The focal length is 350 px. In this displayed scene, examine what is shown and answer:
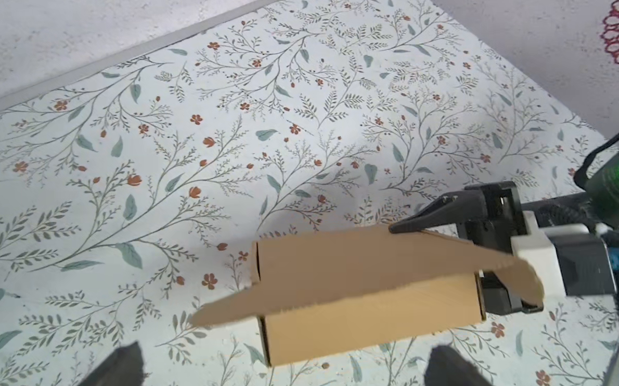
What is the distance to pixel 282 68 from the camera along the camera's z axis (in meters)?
0.54

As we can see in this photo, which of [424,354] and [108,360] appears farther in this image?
[424,354]

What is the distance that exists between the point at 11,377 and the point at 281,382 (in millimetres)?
242

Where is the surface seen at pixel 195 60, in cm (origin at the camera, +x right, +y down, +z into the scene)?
(-17.4, -19.0, 50.8)

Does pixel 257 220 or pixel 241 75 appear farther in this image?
pixel 241 75

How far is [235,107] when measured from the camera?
0.49 metres

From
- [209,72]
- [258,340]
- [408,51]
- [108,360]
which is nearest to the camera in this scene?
[108,360]

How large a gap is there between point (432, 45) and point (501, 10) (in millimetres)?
220

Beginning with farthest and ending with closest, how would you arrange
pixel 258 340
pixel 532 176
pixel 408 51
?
pixel 408 51 > pixel 532 176 > pixel 258 340

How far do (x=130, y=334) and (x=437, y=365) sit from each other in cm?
33.5

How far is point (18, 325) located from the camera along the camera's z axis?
12.68 inches

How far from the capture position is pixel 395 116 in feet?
1.82

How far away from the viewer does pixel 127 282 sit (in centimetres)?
36.1

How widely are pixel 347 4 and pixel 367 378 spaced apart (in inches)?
23.27

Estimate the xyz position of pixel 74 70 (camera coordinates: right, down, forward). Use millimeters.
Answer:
(-324, -158, 451)

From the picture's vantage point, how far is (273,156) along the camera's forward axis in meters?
0.47

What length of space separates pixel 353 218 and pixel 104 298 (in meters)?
0.29

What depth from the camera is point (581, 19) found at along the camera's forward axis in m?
0.66

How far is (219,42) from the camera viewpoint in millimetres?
535

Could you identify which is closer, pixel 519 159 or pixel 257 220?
pixel 257 220

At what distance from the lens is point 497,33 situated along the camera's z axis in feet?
2.52

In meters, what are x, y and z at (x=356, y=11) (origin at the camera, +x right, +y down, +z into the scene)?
(0.087, -0.327, 0.651)

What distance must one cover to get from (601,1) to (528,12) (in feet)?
0.37
